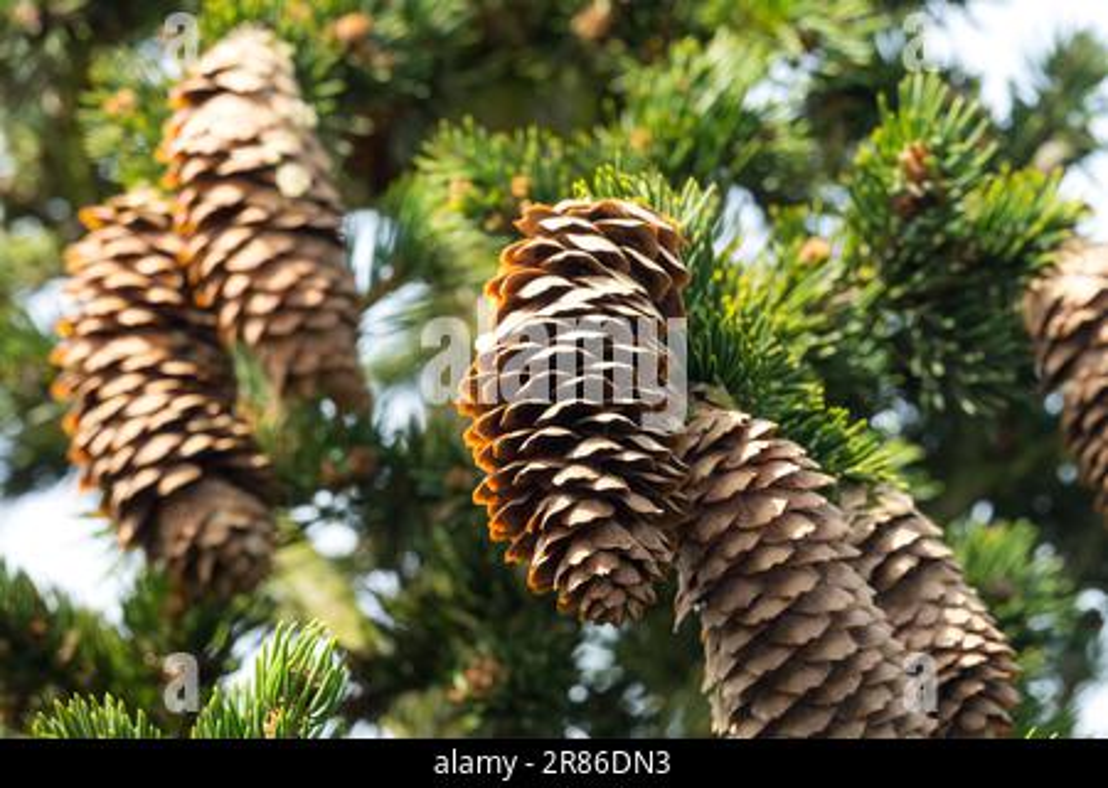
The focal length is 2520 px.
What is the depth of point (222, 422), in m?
0.755
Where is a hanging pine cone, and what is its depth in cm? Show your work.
Pixel: (582, 407)
Endpoints: (582, 205), (582, 614)
Size in the image = 614 − 205 = 409 px
Real size ≈ 10.0 cm
Distance = focal length × real size ÷ size in the image = 2520 × 10.0 ÷ 409 = 61.6 cm
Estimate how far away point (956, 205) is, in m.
0.727
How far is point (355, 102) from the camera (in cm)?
84.1
